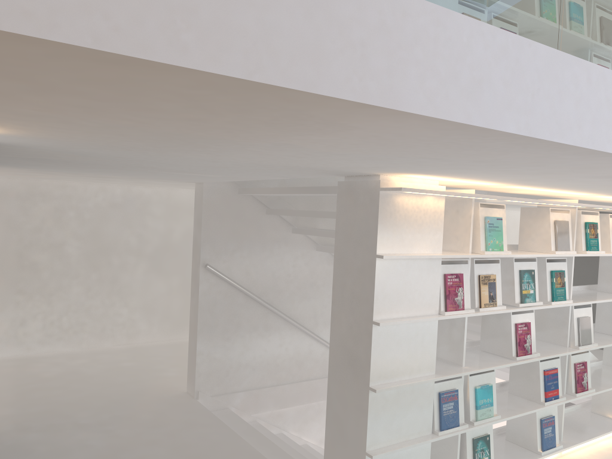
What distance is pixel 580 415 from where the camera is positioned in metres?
4.21

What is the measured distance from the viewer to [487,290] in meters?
3.10

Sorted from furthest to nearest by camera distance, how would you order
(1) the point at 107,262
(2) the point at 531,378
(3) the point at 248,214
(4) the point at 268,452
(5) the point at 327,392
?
(1) the point at 107,262 > (3) the point at 248,214 > (4) the point at 268,452 > (2) the point at 531,378 > (5) the point at 327,392

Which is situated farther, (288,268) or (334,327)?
(288,268)

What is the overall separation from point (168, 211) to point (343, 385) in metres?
4.05

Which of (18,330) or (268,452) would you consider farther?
(18,330)

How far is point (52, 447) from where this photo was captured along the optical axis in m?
3.48

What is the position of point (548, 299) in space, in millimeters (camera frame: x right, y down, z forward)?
(1574, 452, 3442)

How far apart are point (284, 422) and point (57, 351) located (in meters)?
2.60

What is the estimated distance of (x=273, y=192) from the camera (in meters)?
4.06

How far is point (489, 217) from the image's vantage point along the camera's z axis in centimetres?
307

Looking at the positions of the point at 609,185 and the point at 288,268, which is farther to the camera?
the point at 288,268

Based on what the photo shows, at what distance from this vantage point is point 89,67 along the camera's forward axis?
81 centimetres

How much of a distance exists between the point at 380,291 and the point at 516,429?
1.78m

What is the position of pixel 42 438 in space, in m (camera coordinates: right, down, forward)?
(-1.79, 1.42, 3.59)

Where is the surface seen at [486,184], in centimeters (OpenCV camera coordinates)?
(103, -25, 302)

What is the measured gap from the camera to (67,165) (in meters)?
3.06

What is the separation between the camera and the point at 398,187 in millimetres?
2664

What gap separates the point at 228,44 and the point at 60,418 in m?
3.95

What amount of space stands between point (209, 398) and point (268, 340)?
2.38ft

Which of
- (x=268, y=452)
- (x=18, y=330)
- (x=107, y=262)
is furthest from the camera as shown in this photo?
(x=107, y=262)

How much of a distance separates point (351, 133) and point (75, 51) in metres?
0.75

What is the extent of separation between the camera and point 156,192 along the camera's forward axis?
20.2ft
